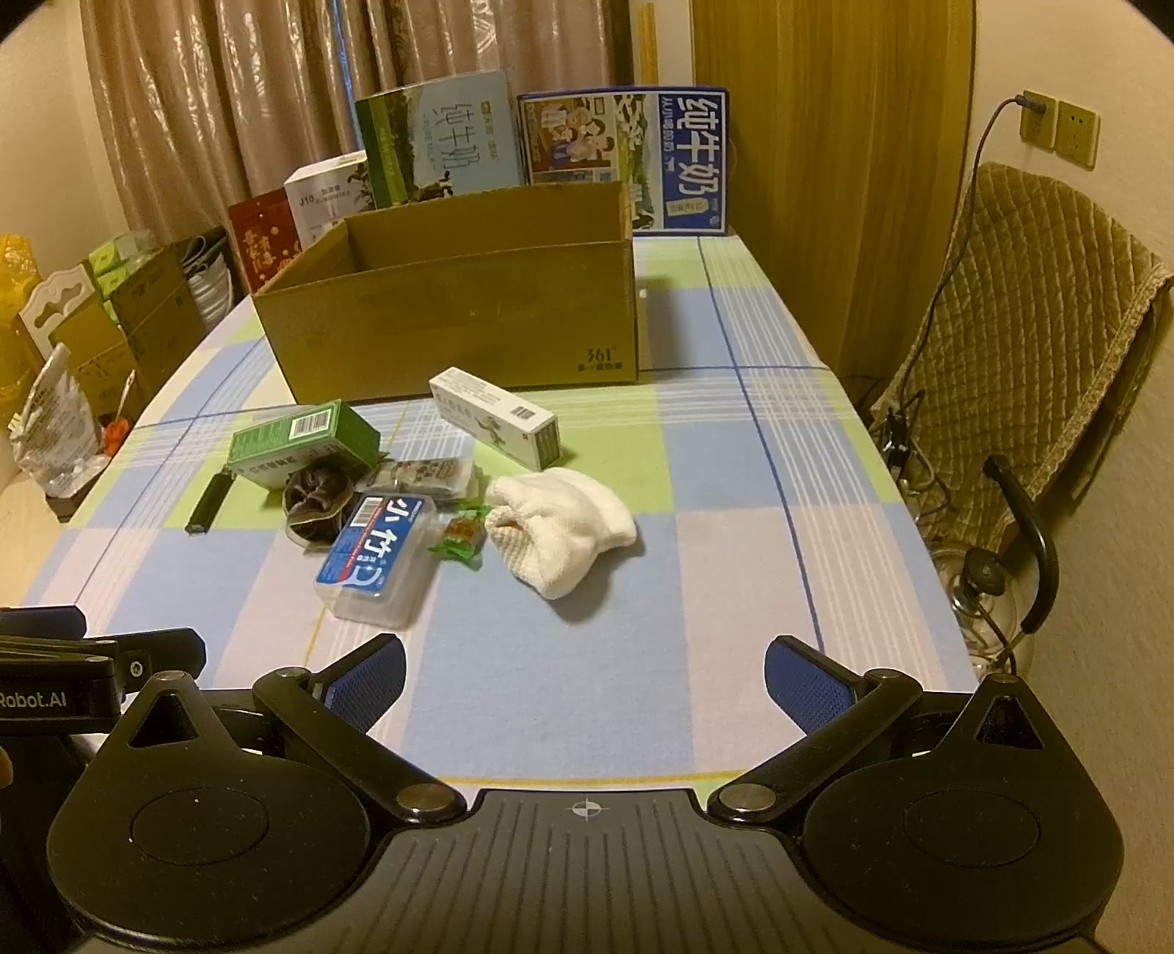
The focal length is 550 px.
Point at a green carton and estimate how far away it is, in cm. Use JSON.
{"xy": [266, 452], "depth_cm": 34.5}
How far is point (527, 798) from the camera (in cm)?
5.7
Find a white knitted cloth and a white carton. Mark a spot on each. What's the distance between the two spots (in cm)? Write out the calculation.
White knitted cloth: pixel (552, 521), depth ≈ 28.8 cm
White carton: pixel (328, 190), depth ≈ 60.3 cm
Difference across the image ≈ 55.5 cm
Depth difference = 60.3 - 28.8 = 31.5 cm
Distance = sqrt(difference across the image^2 + depth difference^2) = sqrt(55.5^2 + 31.5^2) = 63.8 cm
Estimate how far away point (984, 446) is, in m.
0.668
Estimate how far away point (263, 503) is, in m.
0.393
